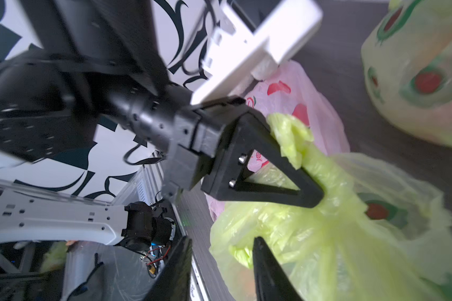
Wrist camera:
Considering only the vertical axis of the image, is the bag seen at (326, 244) down or up from the twisted green handle seen at (291, 136)? -> down
From the camera's viewpoint, is the gripper to the left of the twisted green handle seen at (291, 136)? Reply YES or NO. -> YES
If the gripper travels 1 centimeter the way it's pointing, do its fingertips pass the point level with the bag seen at (326, 244)? Reply YES or NO. -> NO
Gripper needs to line up with the bag seen at (326, 244). Right or left? -> right
